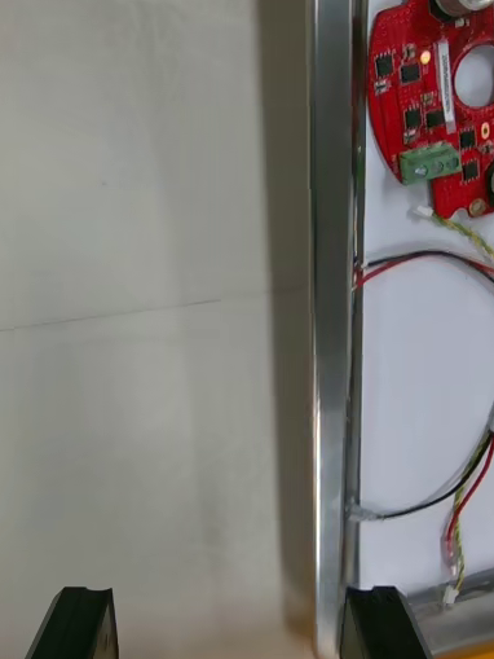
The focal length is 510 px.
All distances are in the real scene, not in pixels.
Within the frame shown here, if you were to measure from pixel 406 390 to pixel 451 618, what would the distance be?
0.503ft

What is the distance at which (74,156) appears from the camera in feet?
0.52

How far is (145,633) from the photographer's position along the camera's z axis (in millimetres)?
240

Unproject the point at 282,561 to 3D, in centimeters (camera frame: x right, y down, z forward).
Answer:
(1.7, 11.3, 24.5)

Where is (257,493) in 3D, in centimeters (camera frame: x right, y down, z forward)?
(0.5, 7.4, 22.6)

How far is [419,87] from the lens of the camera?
0.572 ft

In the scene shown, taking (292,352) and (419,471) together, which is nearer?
(292,352)

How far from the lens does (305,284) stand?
0.637 ft

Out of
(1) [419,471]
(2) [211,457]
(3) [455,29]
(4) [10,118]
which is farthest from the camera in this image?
(1) [419,471]

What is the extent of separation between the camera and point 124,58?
15.2cm

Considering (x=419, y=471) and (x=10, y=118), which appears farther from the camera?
(x=419, y=471)

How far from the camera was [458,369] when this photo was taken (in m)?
0.23

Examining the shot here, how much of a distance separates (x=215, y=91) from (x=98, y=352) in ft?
0.31

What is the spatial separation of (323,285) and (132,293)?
2.67 inches

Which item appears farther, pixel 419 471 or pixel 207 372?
pixel 419 471

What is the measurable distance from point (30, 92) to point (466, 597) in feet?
1.04

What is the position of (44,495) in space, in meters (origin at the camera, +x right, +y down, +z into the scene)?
(-0.081, 0.066, 0.199)

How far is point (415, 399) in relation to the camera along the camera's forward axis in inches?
8.92

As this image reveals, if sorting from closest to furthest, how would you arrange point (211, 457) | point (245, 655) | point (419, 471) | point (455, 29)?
1. point (455, 29)
2. point (211, 457)
3. point (419, 471)
4. point (245, 655)

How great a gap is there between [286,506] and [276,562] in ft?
0.11

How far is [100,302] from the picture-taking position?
0.578ft

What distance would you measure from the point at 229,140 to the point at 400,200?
0.220ft

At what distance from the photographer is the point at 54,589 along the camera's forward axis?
0.22 meters
